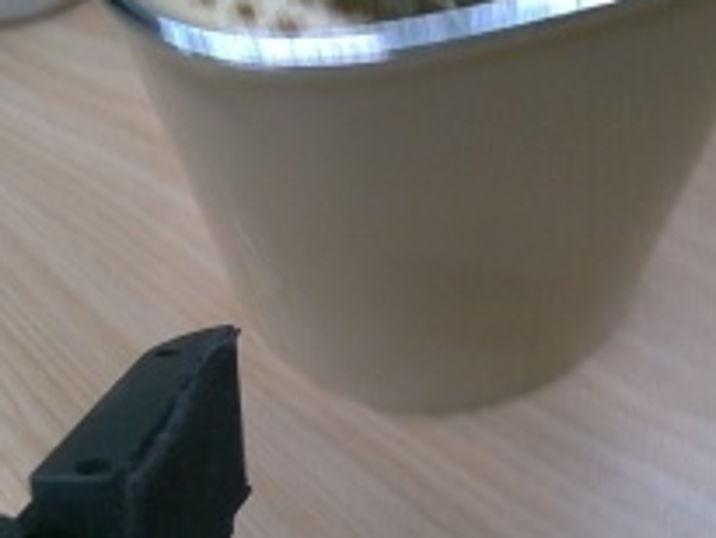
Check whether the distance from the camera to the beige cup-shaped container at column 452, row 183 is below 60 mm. no
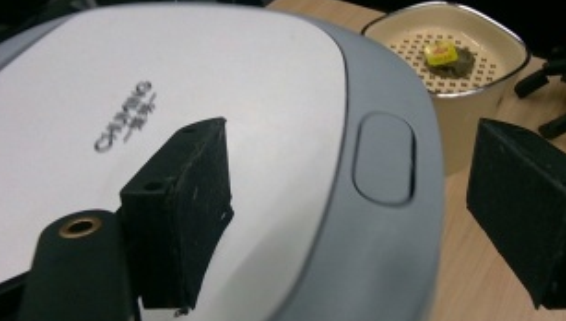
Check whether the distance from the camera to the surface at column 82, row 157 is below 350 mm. yes
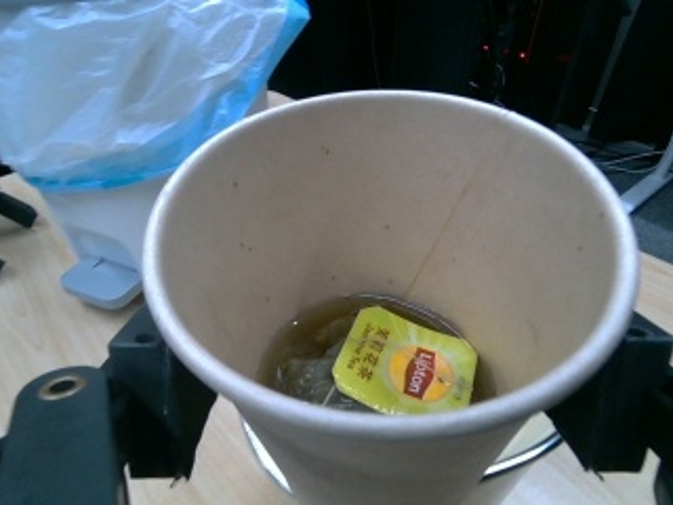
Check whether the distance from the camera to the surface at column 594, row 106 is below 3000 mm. yes
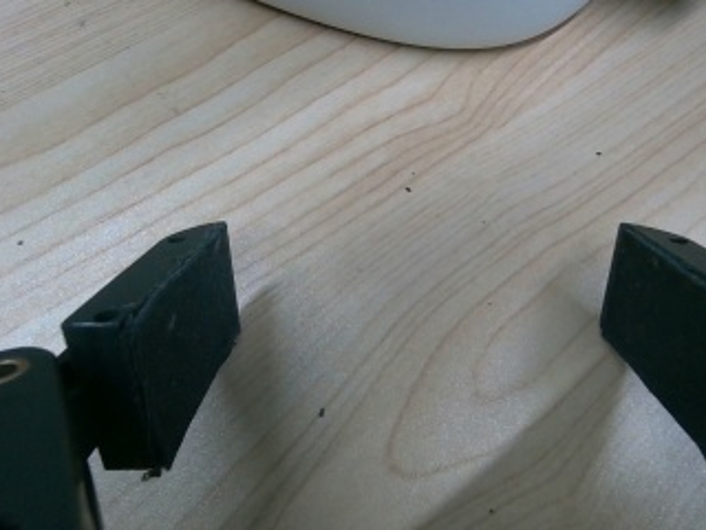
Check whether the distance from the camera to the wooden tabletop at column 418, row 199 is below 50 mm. no
